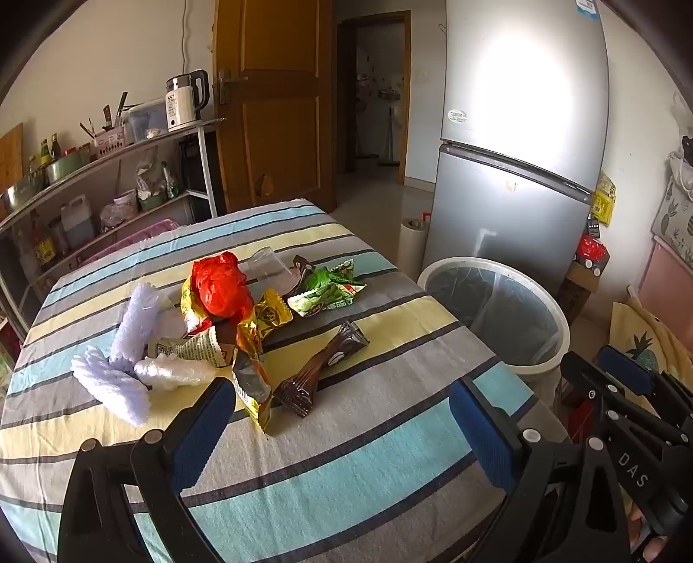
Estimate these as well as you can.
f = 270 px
Operator: Work out how far the paper roll @ (412, 243) is from the camera's viewpoint. Measure in cm. Answer in JSON.
Robot: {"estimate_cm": 105.7}
Operator: Let me know how far beyond the striped tablecloth @ (368, 468) the spot at pixel (338, 194) sits along the viewing direction. Measure in cm. Answer in JSON.
Robot: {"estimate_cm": 202.2}
Operator: How far is the spot at pixel (456, 375) from me, looking through this camera, in cm? Answer in JSON.
Robot: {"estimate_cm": 19.2}
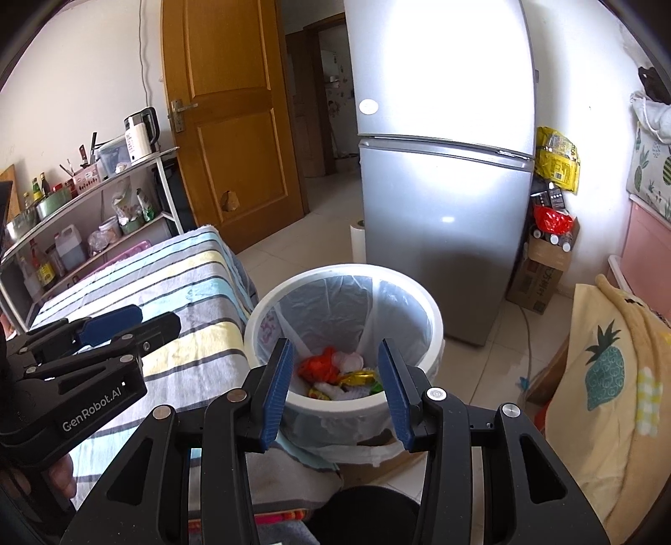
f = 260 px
Operator: Work out how far the fridge @ (444, 175) is from the camera's viewpoint. Measure in cm. Answer in JSON.
Robot: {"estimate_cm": 54.9}
Operator: Let me know how far beyond the spot at pixel (119, 354) the door @ (235, 125) sits along the viewing direction. Measure in cm. Answer in JSON.
Robot: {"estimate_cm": 109.4}
Operator: How far is the trash @ (335, 373) from me, looking through this camera, in cm? Answer in JSON.
Robot: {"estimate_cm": 42.2}
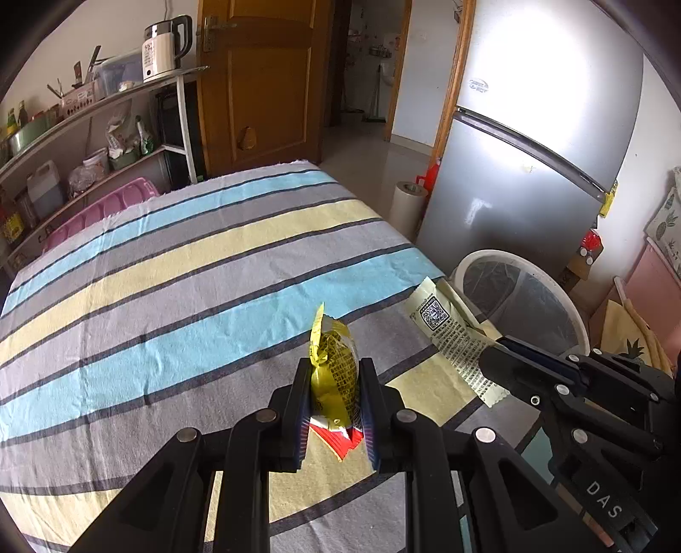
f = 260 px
Operator: Work out how far the spot at pixel (380, 144) is from the camera's viewpoint. Measure in cm. Answer in JSON.
Robot: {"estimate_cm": 215.2}
Operator: How far is the spot at pixel (353, 400) from me, looking through this camera, in cm? Answer in JSON.
Robot: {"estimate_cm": 10.2}
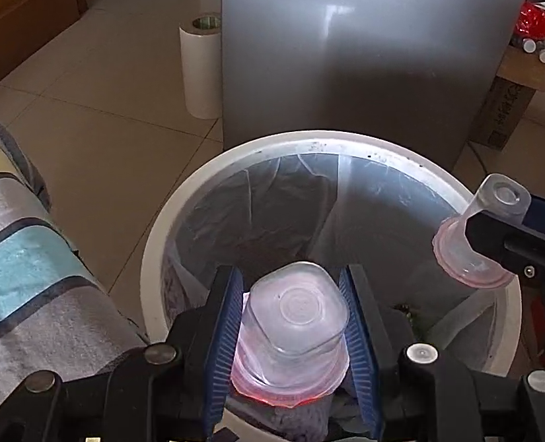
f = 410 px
Operator: Work out how far the spot at pixel (466, 218) is from the camera's viewpoint. Measure in cm. Answer in JSON.
Robot: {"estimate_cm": 16.8}
Operator: How far is the white paper roll @ (201, 66) from me, looking through this camera, in cm? Answer in JSON.
Robot: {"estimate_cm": 89.5}
